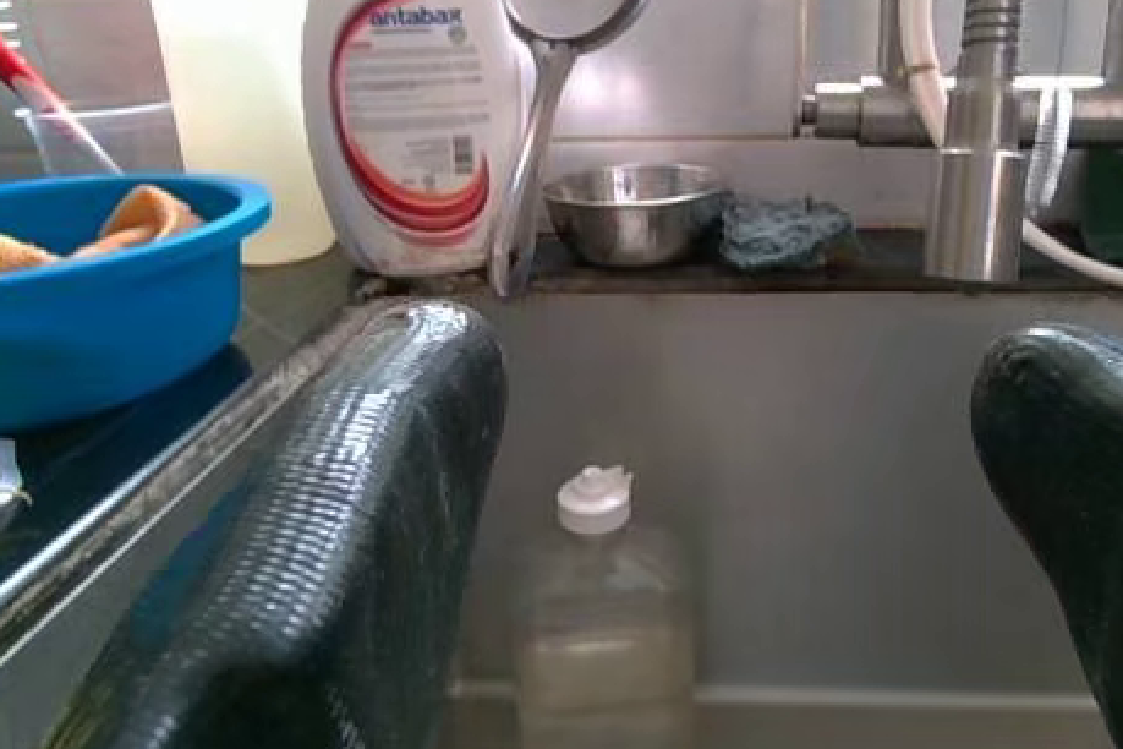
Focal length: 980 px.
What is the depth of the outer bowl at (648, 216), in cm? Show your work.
True span: about 7.3 cm
Edges: (551, 216), (718, 216)
Span in pixels = 718 - 551 = 167 px
Depth = focal length * true span / span in pixels = 980 * 7.3 / 167 = 42.8 cm
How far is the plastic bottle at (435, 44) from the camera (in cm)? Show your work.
True span: about 8.4 cm
Edges: (304, 44), (510, 44)
Span in pixels = 510 - 304 = 206 px
Depth = focal length * true span / span in pixels = 980 * 8.4 / 206 = 40.0 cm
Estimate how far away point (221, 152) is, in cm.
43.7
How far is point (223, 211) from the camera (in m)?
0.366
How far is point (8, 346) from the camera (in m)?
0.267
